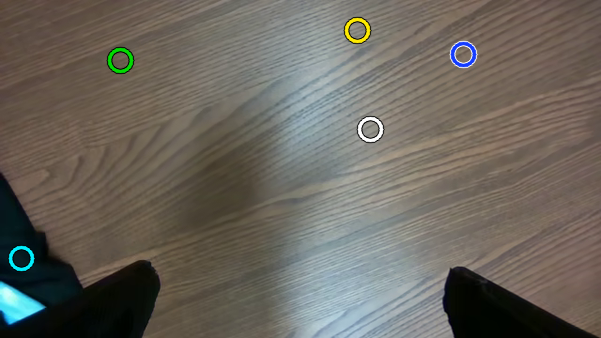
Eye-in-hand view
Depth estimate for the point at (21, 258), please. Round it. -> Approx. 32 centimetres.
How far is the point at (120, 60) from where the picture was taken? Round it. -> Approx. 31 centimetres.
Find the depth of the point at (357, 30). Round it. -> Approx. 33 centimetres.
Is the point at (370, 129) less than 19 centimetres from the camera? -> No.
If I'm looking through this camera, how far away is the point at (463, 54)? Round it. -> Approx. 34 centimetres.
